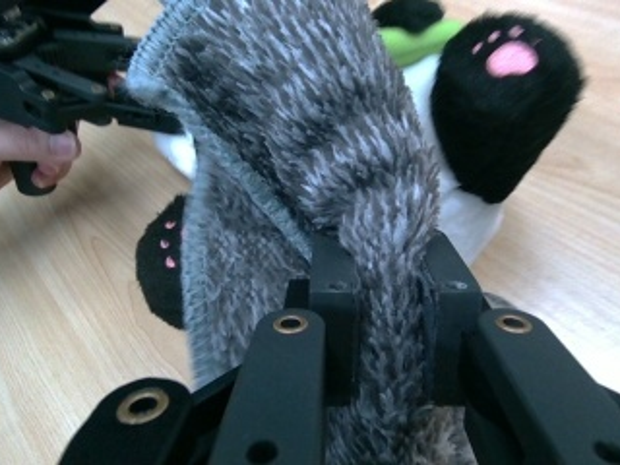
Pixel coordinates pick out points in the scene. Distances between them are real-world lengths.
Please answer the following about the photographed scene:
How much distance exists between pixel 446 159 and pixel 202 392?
12.3cm

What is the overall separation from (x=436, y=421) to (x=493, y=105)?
97 mm

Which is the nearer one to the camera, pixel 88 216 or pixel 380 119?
pixel 380 119

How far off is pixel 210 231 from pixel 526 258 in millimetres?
165

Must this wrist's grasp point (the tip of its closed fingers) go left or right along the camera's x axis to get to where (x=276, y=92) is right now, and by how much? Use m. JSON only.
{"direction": "left", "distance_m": 0.024}

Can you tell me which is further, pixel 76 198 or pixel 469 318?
pixel 76 198

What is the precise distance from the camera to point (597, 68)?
23.9cm

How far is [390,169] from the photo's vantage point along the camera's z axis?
0.087 m

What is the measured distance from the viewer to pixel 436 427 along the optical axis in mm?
82

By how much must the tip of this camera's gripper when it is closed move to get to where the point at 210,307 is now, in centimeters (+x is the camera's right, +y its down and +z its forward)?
(-4.4, 1.3, 0.3)

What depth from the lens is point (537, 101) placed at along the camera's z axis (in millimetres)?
127

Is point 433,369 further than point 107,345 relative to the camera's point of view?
No

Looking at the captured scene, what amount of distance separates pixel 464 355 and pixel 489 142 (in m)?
0.089

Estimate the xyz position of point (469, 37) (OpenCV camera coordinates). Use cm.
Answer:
(5.3, -6.5, 13.6)

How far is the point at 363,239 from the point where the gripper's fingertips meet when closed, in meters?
0.028

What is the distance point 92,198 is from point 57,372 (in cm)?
13.3

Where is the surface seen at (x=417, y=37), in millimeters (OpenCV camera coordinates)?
(44, -80, 168)

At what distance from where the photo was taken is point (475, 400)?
69 millimetres

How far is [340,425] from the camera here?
8.2 cm

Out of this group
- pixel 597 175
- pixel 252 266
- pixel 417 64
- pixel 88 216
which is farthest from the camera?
pixel 88 216

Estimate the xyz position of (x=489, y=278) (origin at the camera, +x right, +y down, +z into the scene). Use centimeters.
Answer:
(9.2, 2.4, 21.0)

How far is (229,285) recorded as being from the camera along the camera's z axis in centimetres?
11.3

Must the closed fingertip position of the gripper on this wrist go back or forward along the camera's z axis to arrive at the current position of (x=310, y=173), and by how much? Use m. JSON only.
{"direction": "back", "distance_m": 0.021}

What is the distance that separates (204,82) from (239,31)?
13mm

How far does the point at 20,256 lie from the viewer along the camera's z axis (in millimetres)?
344

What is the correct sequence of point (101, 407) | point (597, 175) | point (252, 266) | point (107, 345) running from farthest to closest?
point (107, 345) > point (597, 175) > point (252, 266) > point (101, 407)

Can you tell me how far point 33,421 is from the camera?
0.272m
